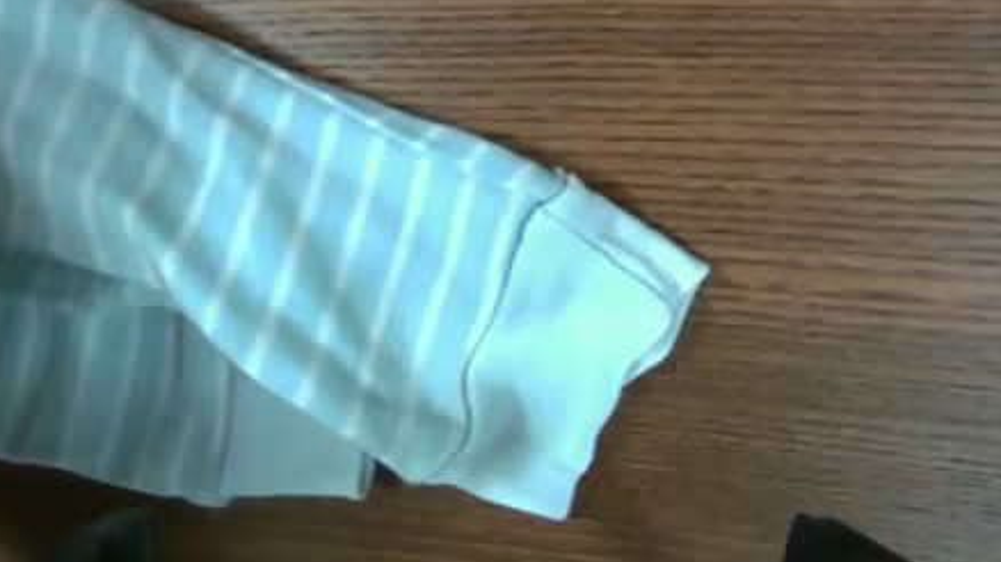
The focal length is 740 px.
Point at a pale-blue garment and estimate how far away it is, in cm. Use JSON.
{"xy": [151, 270], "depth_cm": 16.4}
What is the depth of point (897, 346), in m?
0.148
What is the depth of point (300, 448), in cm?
16.9
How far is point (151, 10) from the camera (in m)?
0.162
